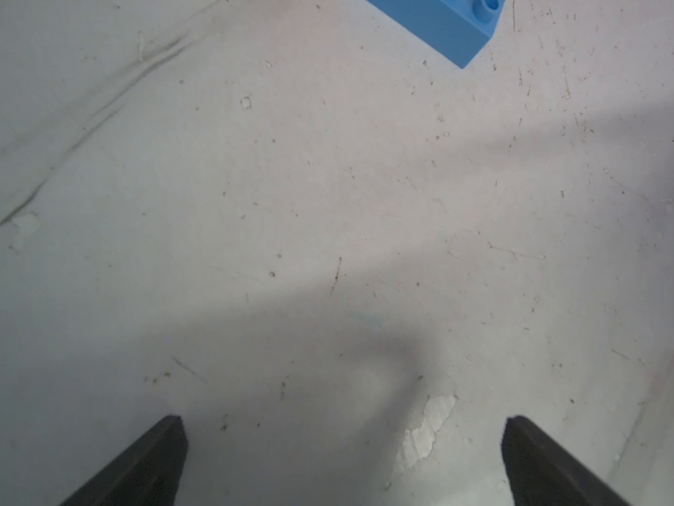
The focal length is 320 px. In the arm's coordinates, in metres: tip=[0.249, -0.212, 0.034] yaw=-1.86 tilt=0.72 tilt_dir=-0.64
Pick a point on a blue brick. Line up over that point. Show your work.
Blue brick: at (444, 1)
Going straight down, the gripper lands at: (335, 419)
Gap right in the picture ~ 0.036 m
Gap up in the picture ~ 0.145 m
Picture right, in the arm's axes = (cos(yaw), sin(yaw)) = (cos(-1.86), sin(-1.86)) = (-0.285, -0.958)
Picture up, in the arm's axes = (-sin(yaw), cos(yaw)) = (0.958, -0.285)
Move = gap right * picture right + gap up * picture up = 0.036 * (-0.285, -0.958) + 0.145 * (0.958, -0.285) = (0.129, -0.076) m
Target = tip + move = (0.249, -0.212) + (0.129, -0.076) = (0.378, -0.288) m
Length of the move = sqrt(0.129**2 + (-0.076)**2) = 0.150 m
Already lined up (within 0.02 m)? 0.150 >= 0.02, so no
